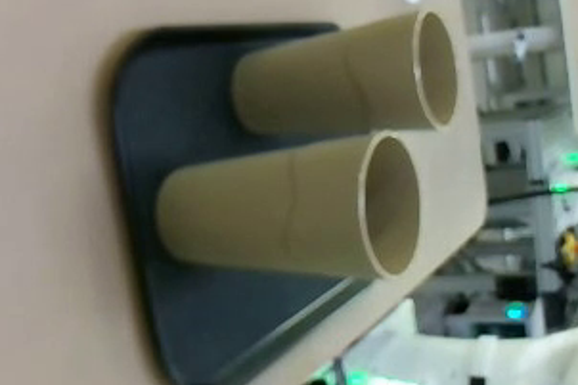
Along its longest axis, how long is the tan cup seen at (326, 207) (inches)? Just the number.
6.6
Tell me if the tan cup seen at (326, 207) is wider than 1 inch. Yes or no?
yes
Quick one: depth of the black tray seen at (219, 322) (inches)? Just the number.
19.7
